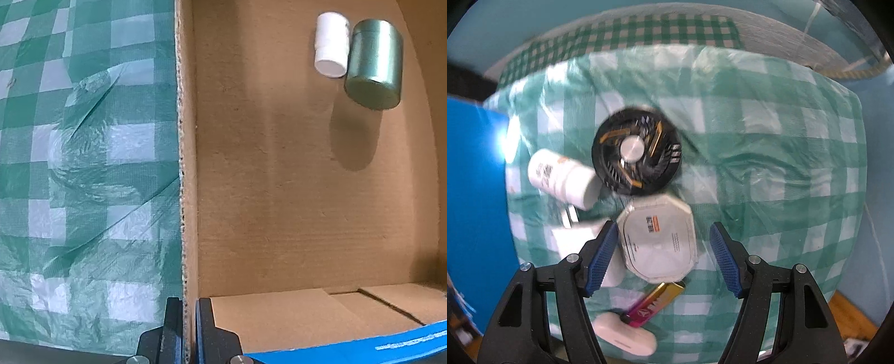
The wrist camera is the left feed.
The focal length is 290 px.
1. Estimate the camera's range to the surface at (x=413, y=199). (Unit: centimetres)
21.2 centimetres
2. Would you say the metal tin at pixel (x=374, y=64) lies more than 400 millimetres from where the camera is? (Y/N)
N
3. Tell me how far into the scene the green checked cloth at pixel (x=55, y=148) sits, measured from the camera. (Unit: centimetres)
19.6 centimetres
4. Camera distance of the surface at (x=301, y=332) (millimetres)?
132 millimetres
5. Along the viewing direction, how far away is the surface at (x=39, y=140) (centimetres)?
19.5 centimetres
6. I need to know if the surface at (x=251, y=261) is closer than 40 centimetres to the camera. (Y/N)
Y
